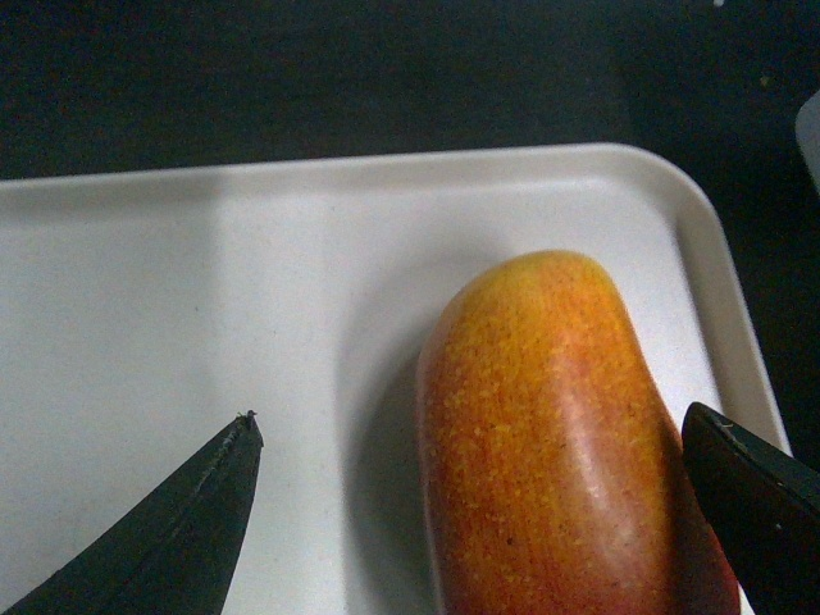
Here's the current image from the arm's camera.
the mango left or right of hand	Right.
